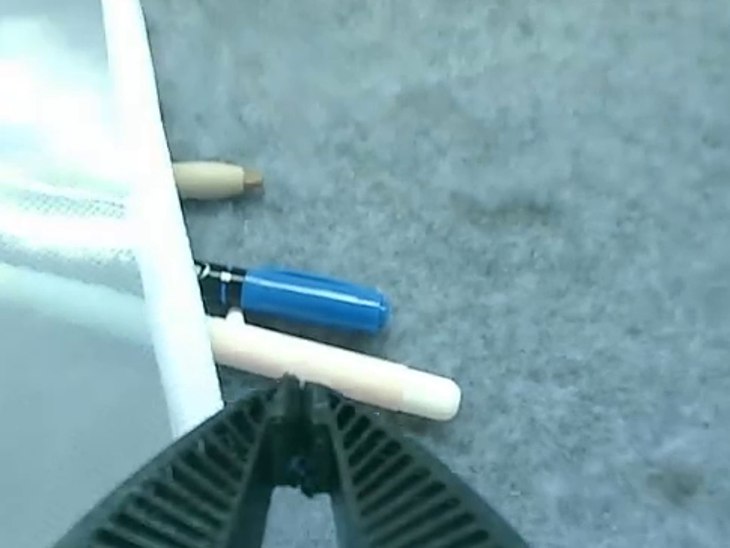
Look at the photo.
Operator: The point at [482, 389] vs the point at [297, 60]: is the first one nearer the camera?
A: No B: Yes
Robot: B
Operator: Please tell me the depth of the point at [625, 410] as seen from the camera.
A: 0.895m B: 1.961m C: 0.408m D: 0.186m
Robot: D
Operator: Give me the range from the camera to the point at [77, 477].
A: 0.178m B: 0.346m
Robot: A
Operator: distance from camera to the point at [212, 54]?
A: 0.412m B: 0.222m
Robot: B
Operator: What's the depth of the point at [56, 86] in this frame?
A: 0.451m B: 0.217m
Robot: B
